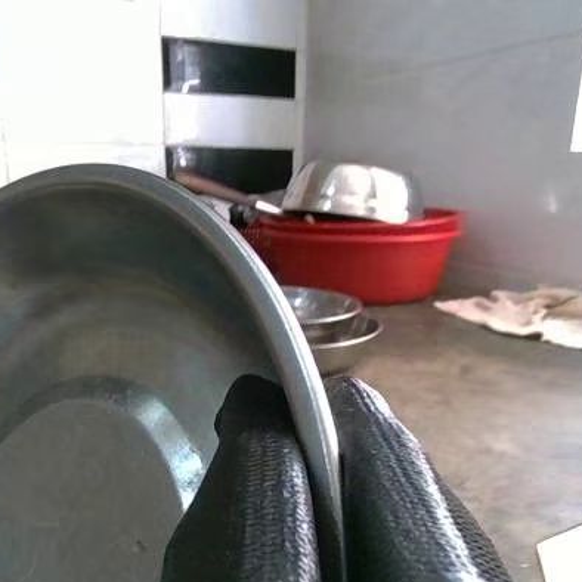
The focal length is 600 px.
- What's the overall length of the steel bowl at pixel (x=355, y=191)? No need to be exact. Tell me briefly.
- around 18 cm
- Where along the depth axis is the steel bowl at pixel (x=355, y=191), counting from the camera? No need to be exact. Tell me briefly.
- About 80 cm.
